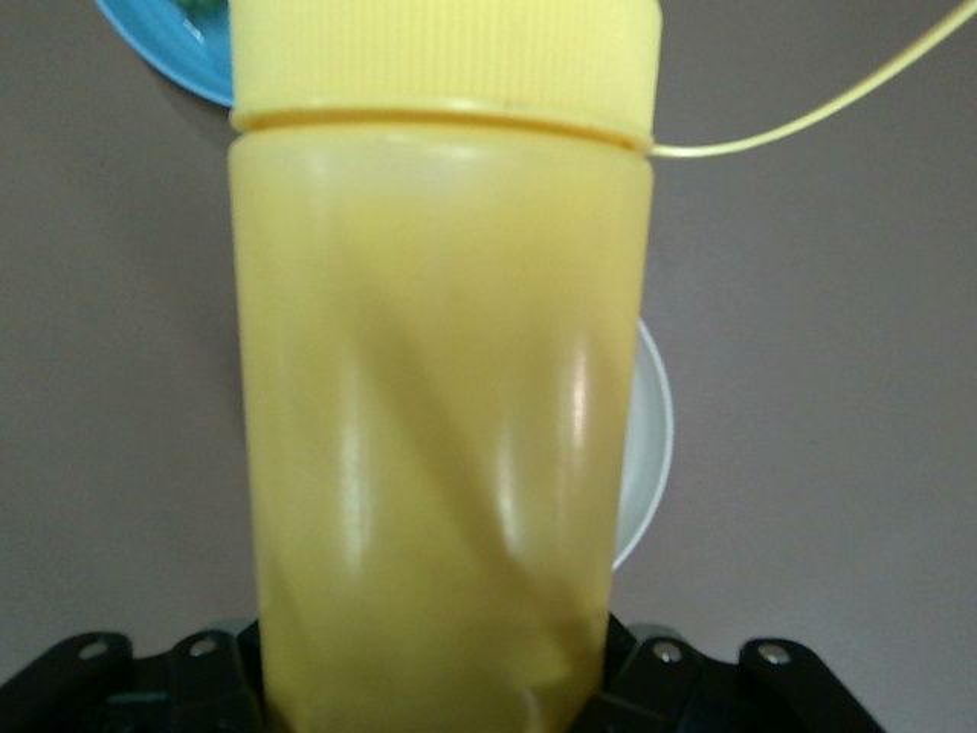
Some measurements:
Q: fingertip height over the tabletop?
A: 14.9 cm
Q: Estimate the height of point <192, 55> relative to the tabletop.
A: 1.6 cm
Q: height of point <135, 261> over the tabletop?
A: 0.0 cm
